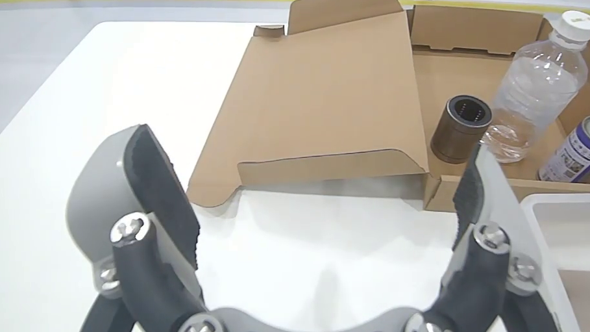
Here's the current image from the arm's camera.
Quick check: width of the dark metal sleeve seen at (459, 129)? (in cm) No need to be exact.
5 cm.
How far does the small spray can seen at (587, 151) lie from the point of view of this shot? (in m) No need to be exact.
0.29 m.
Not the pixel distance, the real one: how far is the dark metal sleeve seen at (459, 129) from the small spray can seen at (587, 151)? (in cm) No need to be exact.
12 cm.
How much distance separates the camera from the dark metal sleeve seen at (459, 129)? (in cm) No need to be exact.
34 cm.
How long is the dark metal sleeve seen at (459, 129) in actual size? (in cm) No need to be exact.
8 cm.
